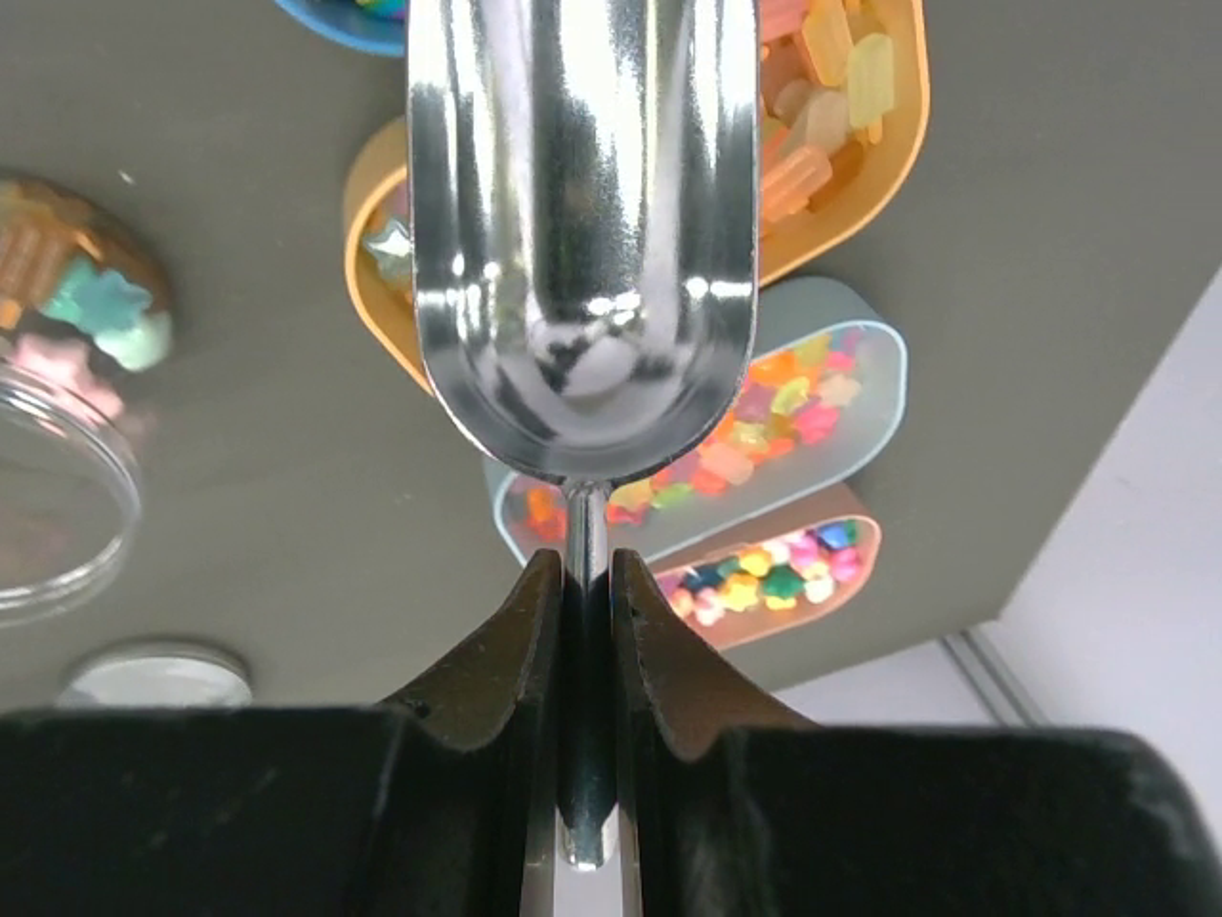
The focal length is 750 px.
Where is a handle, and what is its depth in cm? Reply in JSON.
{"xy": [587, 660], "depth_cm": 11.5}
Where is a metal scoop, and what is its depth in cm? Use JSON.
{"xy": [583, 128], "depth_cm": 11.2}
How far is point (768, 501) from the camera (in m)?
0.37
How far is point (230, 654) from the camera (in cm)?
38.9
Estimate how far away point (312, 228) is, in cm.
24.9
